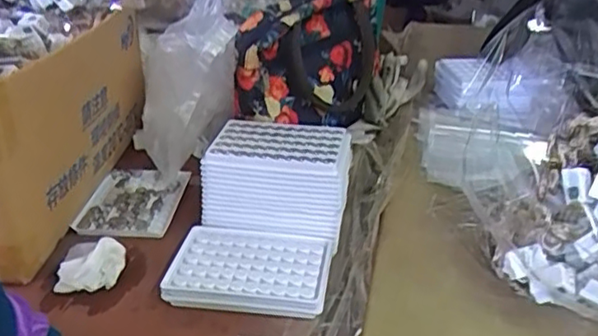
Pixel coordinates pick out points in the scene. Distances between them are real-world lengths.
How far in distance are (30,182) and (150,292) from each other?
134mm

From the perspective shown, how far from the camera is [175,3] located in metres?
0.88

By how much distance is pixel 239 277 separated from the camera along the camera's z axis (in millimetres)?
521

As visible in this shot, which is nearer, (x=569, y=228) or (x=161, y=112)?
(x=569, y=228)

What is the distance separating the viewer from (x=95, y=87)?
2.047 ft

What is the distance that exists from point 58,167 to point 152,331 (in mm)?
175

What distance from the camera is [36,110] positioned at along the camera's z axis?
51.4 centimetres

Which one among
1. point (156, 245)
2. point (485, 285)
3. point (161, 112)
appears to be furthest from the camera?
point (161, 112)

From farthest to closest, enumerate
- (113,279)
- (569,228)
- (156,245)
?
(156,245), (113,279), (569,228)

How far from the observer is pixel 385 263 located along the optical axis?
49.9 centimetres

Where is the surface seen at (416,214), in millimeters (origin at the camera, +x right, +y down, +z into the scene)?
(105, 41, 564)

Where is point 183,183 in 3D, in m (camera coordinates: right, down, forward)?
(-0.124, 0.016, 0.678)

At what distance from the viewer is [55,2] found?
0.68m

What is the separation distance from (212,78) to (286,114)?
8.7 cm

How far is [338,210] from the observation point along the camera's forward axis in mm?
570

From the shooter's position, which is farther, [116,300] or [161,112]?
[161,112]

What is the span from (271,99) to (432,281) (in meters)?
0.28

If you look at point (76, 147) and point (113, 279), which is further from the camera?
point (76, 147)

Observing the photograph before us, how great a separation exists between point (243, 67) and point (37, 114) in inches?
8.28

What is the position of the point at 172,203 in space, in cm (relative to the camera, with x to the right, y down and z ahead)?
(-12.9, 3.6, 64.4)

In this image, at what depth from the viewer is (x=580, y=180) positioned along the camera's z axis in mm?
438

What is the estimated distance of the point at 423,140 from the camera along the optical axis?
2.262 feet

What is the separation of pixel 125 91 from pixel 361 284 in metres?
0.38
